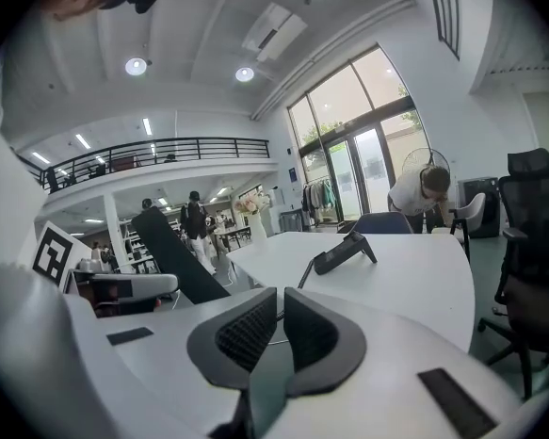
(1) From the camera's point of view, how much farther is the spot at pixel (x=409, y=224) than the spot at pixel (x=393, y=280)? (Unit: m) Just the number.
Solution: 0.31
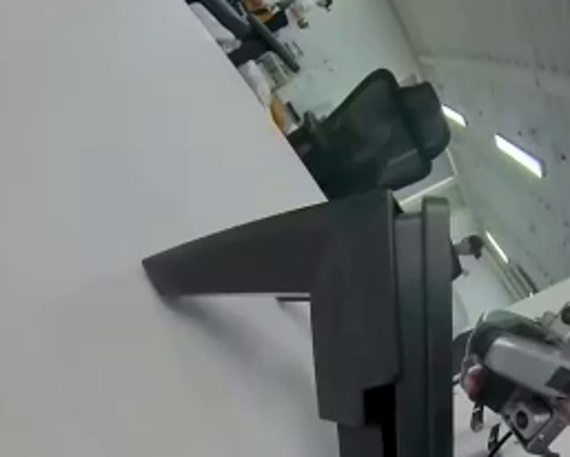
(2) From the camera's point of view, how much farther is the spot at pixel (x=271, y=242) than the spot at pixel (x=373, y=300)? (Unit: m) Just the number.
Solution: 0.03
